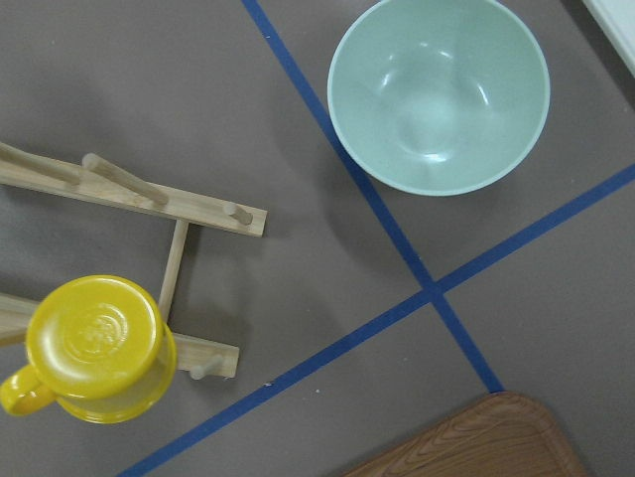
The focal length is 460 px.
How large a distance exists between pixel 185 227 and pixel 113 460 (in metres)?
0.174

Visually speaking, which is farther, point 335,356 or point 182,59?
point 182,59

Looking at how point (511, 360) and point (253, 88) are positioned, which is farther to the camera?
point (253, 88)

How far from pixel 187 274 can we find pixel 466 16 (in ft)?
0.834

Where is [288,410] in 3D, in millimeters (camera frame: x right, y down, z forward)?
(-21, 120, 323)

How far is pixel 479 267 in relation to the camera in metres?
0.323

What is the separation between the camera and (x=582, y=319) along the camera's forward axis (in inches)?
12.42

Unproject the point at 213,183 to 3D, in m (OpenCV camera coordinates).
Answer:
(-0.077, -0.042, 0.341)

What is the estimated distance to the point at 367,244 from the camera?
329 mm

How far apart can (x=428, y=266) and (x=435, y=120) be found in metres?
0.103

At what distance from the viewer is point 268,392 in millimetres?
325

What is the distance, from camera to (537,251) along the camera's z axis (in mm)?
321

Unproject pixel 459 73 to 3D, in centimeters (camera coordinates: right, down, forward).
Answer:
(9.7, -11.4, 31.3)

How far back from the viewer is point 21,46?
1.187 feet

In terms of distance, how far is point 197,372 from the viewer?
12.19 inches

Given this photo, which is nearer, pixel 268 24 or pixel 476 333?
pixel 476 333

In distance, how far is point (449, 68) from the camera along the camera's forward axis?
0.314 meters

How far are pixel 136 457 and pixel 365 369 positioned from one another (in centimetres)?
17.5

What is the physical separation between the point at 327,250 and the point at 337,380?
3.58 inches

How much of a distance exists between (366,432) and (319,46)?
28.1cm

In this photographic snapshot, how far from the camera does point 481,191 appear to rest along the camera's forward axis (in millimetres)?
327
